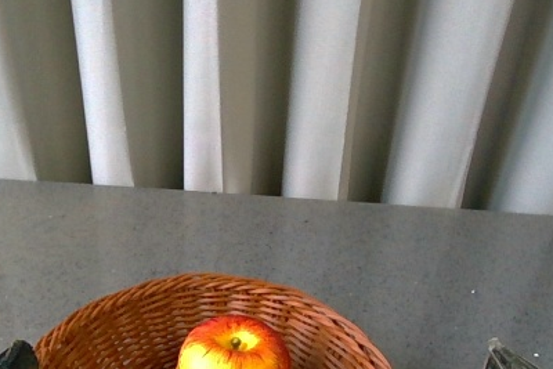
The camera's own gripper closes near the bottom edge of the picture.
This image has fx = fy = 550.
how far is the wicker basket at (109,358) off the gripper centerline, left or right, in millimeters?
77 mm to the left

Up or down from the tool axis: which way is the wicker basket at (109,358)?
down

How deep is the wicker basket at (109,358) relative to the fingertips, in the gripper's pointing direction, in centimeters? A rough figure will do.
23 cm

